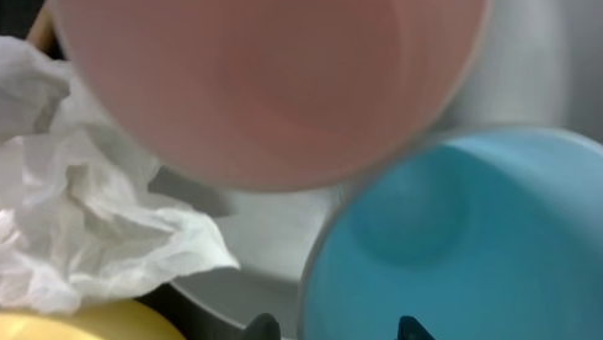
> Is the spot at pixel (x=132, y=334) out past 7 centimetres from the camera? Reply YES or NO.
YES
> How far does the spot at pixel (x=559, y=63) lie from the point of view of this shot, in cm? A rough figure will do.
14 centimetres
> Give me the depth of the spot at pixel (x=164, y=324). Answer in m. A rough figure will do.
0.16 metres
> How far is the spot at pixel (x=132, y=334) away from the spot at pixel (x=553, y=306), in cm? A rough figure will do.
14 centimetres
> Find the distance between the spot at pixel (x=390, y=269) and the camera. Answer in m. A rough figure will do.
0.15 metres
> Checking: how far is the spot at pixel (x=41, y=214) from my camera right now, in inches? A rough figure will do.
5 inches
